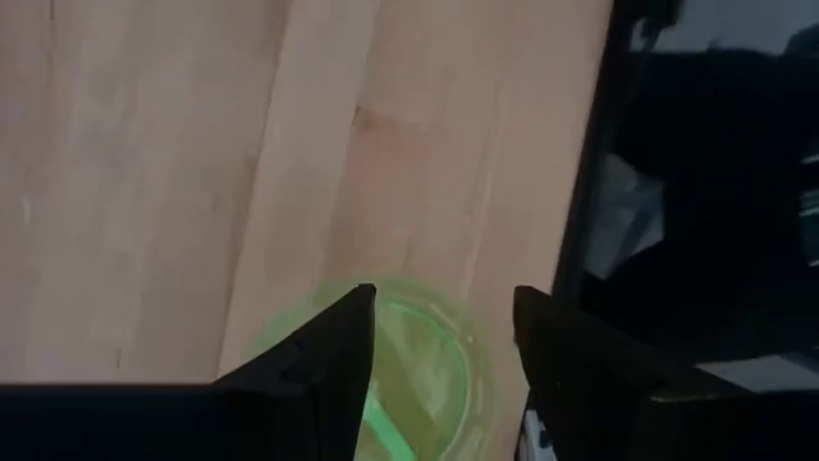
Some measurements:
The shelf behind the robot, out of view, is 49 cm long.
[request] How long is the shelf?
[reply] 49 cm
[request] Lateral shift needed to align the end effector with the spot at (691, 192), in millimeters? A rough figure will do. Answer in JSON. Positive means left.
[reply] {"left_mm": -181}
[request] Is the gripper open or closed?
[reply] The gripper is open.
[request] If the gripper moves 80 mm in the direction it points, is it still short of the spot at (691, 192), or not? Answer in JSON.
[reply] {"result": true}
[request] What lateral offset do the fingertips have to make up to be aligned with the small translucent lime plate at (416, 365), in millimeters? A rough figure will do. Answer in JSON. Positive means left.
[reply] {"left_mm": 8}
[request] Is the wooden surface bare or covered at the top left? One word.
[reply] Bare
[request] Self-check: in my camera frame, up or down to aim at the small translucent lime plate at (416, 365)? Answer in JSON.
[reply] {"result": "down"}
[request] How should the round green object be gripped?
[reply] Grip it gently by its rim so it doesn't slip or crack.
